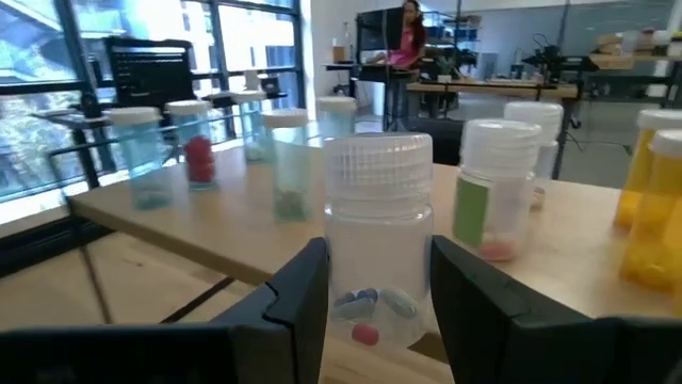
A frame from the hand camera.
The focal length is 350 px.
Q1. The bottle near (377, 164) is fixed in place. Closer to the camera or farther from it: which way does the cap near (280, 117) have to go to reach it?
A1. closer

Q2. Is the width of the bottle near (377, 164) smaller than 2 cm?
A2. No

